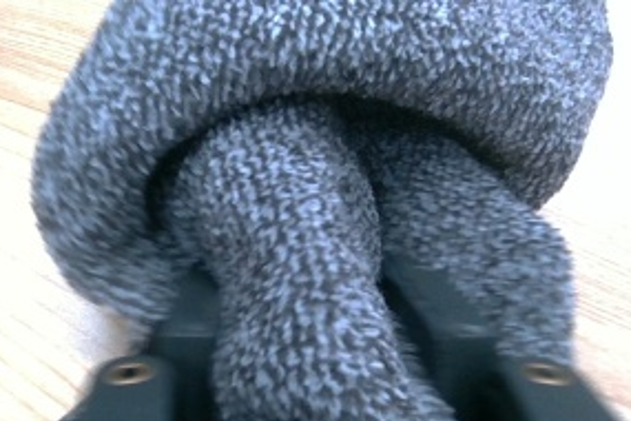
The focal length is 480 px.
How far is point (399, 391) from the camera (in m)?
0.064
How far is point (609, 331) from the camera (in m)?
0.116
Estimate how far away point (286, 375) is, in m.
0.064
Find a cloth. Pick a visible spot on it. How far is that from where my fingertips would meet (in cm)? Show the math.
Where the fingertips would meet: at (306, 293), depth: about 11.2 cm
Cloth: at (300, 366), depth: about 6.4 cm
Ahead = object depth - fingertip depth = 6.4 - 11.2 = -4.8 cm
Right of the fingertips: about -0.5 cm
Down from the fingertips: about 0.7 cm
Straight-line distance = sqrt(ahead^2 + right^2 + down^2) = sqrt((-4.8)^2 + (-0.5)^2 + 0.7^2) = 4.9 cm
